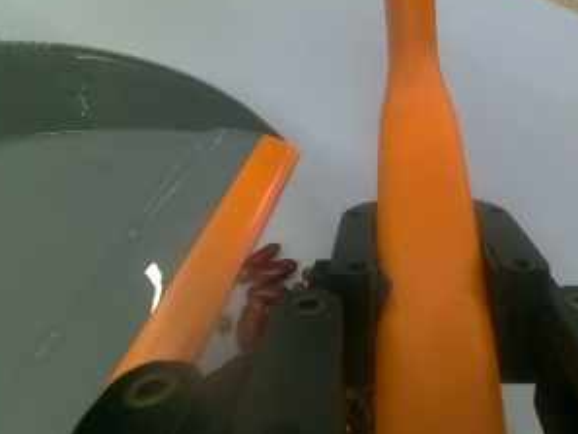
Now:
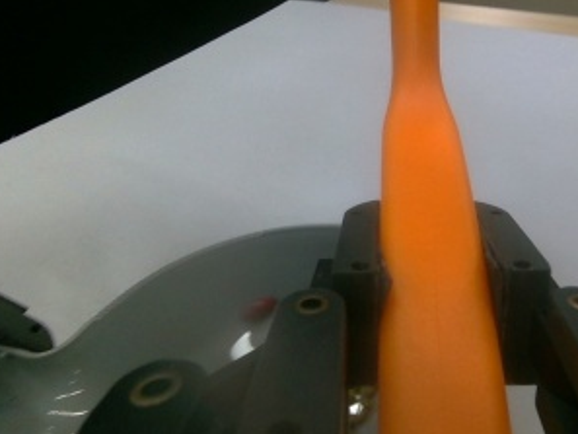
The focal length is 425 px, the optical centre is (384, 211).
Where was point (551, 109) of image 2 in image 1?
[453, 39]
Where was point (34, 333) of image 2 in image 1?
moved
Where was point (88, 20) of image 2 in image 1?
out of view
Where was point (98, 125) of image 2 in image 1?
out of view
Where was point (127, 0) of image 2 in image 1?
out of view
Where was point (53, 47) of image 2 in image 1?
out of view
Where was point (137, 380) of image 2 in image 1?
on the gripper
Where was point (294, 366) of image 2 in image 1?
on the gripper
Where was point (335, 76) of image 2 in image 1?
out of view
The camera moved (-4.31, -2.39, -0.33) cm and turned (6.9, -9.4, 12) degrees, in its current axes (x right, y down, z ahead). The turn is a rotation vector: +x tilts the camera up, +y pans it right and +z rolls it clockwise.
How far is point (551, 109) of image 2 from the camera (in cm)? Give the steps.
Match in image 1: (453, 39)
Lens distortion: small
Corrected for the turn = (453, 39) rotated by (-6.9, 9.4, -12) degrees = (490, 74)
Parallax in x = 490 - 551 = -61 px
Pixels from centre = 490 - 384 = 106 px
Depth = (focal length × move right - pixels from centre × move ahead) / parallax = (425 × (-4.31) - 106 × (-0.33)) / (-61) = (-1831.75 - (-34.98)) / (-61) = -1796.77 / (-61) = 29.5 cm
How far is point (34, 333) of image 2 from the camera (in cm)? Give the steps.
Match in image 1: it moved, so can't triangulate
Depth by eye ≈ 15.1 cm
